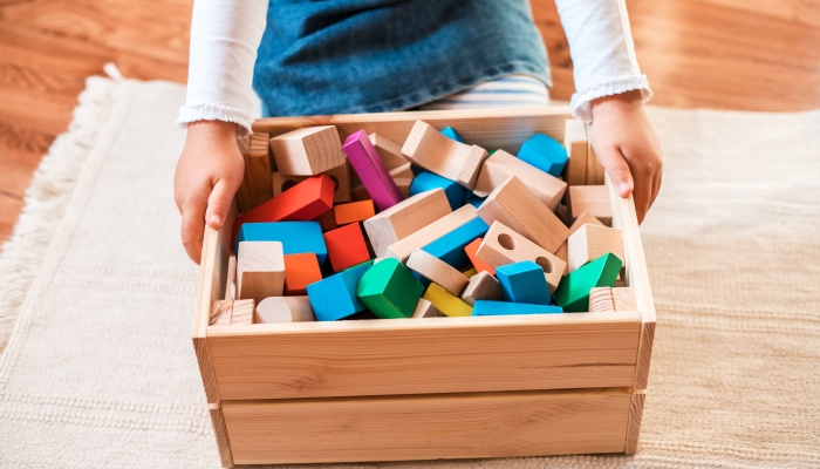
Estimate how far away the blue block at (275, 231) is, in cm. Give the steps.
Endpoints: (236, 235), (326, 248)
Physical size ≈ 8.7 cm
Size in pixels = √((326 - 236)² + (248 - 235)²) = 91 px
Focal length ≈ 800 px
Depth = focal length × physical size / size in pixels = 800 × 8.7 / 91 = 76.5 cm
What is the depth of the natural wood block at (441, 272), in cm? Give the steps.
Endpoints: (409, 255), (464, 288)
Physical size ≈ 5.8 cm
Size in pixels = √((464 - 409)² + (288 - 255)²) = 64 px
Depth = focal length × physical size / size in pixels = 800 × 5.8 / 64 = 72.5 cm
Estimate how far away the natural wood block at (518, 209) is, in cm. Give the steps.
Endpoints: (492, 190), (555, 252)
Physical size ≈ 8.5 cm
Size in pixels = √((555 - 492)² + (252 - 190)²) = 88 px
Depth = focal length × physical size / size in pixels = 800 × 8.5 / 88 = 77.3 cm
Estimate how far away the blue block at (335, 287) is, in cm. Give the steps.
Endpoints: (306, 290), (372, 264)
Physical size ≈ 6.2 cm
Size in pixels = √((372 - 306)² + (290 - 264)²) = 71 px
Depth = focal length × physical size / size in pixels = 800 × 6.2 / 71 = 69.9 cm
